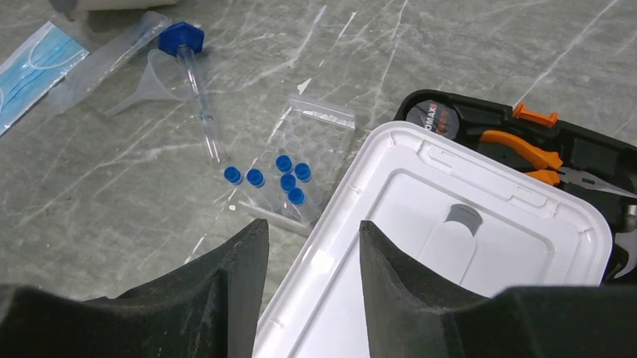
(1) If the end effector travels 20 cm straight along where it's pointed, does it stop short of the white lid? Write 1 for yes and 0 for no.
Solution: 0
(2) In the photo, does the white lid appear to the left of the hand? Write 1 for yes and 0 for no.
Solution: 0
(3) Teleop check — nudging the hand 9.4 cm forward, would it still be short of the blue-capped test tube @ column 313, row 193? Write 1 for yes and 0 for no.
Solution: 1
